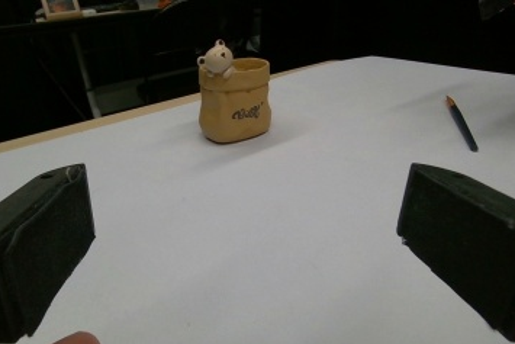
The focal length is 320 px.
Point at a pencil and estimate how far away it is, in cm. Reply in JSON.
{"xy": [462, 122], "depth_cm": 34.0}
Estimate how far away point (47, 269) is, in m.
0.071
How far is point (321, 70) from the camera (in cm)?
59.4
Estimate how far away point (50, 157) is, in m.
0.362
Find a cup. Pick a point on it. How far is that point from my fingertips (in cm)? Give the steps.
Where the fingertips would meet: at (251, 179), depth ≈ 11.2 cm
Cup: at (235, 102), depth ≈ 33.0 cm
Ahead = object depth - fingertip depth = 33.0 - 11.2 = 21.8 cm
Right of the fingertips ≈ 0.3 cm
Down from the fingertips ≈ -7.7 cm
Straight-line distance = √(ahead² + right² + down²) = √(21.8² + 0.3² + (-7.7)²) = 23.1 cm
